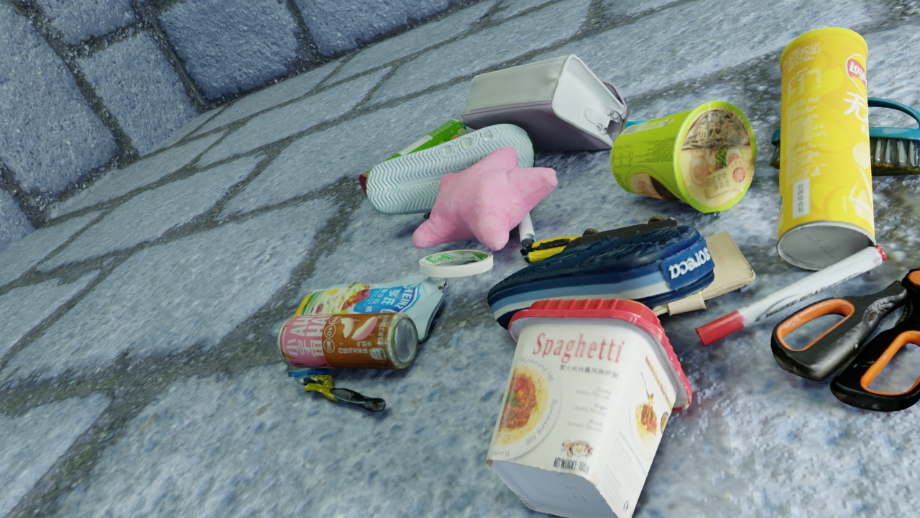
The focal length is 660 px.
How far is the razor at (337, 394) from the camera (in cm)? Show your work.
Edge pixels: (288, 371), (385, 407)
Actual size across the line of sight: about 10.4 cm
Apparent size = sqrt((385 - 288)^2 + (407 - 371)^2) = 103 px
Depth = focal length * actual size / apparent size = 660 * 10.4 / 103 = 66.6 cm
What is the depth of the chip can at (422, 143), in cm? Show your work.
Edge pixels: (360, 184), (463, 124)
Actual size across the line of sight: about 19.7 cm
Apparent size = sqrt((463 - 360)^2 + (184 - 124)^2) = 119 px
Depth = focal length * actual size / apparent size = 660 * 19.7 / 119 = 109.3 cm
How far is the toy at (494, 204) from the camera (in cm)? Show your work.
Edge pixels: (510, 146), (422, 248)
Actual size across the line of sight: about 16.8 cm
Apparent size = sqrt((510 - 422)^2 + (248 - 146)^2) = 135 px
Depth = focal length * actual size / apparent size = 660 * 16.8 / 135 = 82.1 cm
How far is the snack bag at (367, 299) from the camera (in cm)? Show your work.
Edge pixels: (307, 294), (433, 320)
Actual size across the line of sight: about 15.1 cm
Apparent size = sqrt((433 - 307)^2 + (320 - 294)^2) = 129 px
Depth = focal length * actual size / apparent size = 660 * 15.1 / 129 = 77.3 cm
